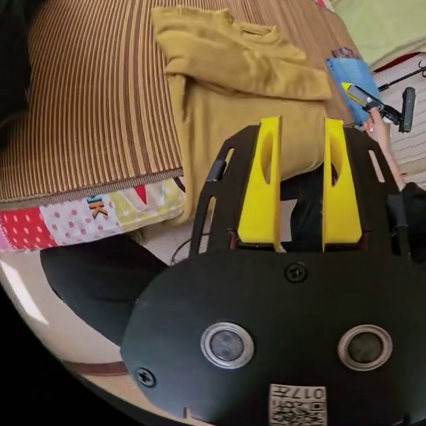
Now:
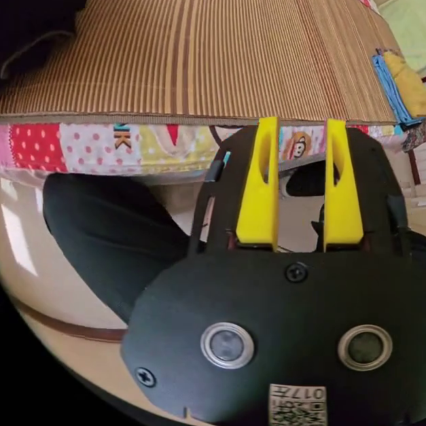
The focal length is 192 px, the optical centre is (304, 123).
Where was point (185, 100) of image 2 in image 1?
[146, 159]
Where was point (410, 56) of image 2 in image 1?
[365, 47]
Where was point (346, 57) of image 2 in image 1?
[301, 68]
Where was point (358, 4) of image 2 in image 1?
[312, 4]
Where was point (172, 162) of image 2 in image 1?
[146, 217]
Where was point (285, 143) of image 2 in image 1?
hidden
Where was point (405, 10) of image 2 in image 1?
[360, 3]
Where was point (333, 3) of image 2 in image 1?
[286, 9]
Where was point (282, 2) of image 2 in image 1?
[232, 20]
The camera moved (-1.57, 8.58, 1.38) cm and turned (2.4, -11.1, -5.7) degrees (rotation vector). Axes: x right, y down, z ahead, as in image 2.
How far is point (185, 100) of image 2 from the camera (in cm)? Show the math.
In image 1: (146, 159)
Lens distortion: too large to triangulate
Depth ≈ 29.0 cm
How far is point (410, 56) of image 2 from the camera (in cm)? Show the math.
In image 1: (365, 47)
Lens distortion: too large to triangulate
Depth ≈ 217.2 cm
